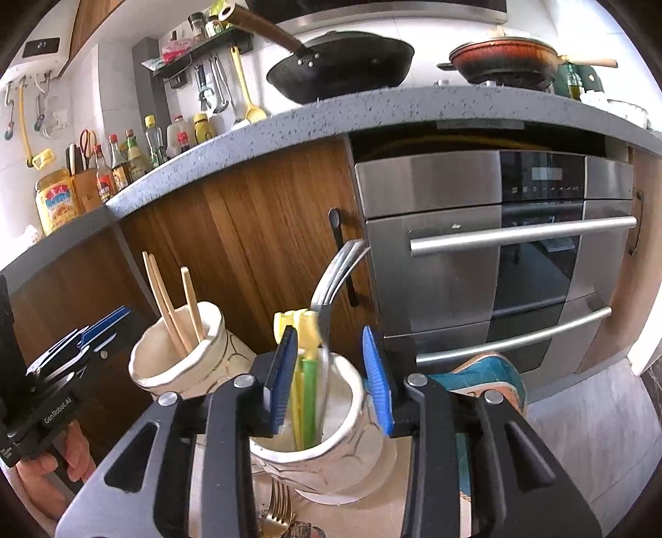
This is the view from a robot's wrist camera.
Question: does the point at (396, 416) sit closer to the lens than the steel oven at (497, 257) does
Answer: yes

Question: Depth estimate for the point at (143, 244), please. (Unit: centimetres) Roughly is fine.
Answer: 41

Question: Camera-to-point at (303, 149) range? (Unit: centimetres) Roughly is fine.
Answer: 30

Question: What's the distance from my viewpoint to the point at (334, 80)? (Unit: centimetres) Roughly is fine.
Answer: 41

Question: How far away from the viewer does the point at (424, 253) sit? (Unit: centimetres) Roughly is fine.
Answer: 30

